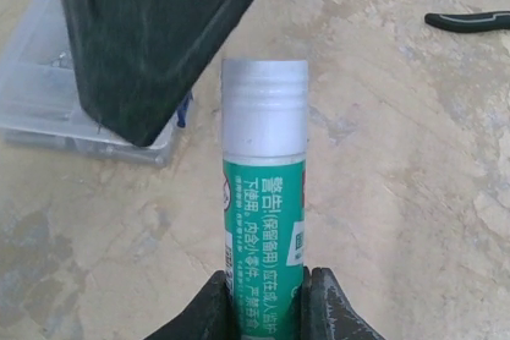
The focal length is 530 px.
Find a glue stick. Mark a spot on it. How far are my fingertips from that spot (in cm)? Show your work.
Where the fingertips would meet: at (276, 279), depth: about 14.8 cm
Glue stick: at (264, 225), depth: about 11.9 cm
Ahead = object depth - fingertip depth = 11.9 - 14.8 = -2.9 cm
Right of the fingertips: about -0.1 cm
Down from the fingertips: about -1.7 cm
Total distance = sqrt(ahead^2 + right^2 + down^2) = sqrt((-2.9)^2 + (-0.1)^2 + (-1.7)^2) = 3.4 cm
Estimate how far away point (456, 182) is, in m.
0.41
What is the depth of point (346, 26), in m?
0.48
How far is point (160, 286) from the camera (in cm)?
34.7
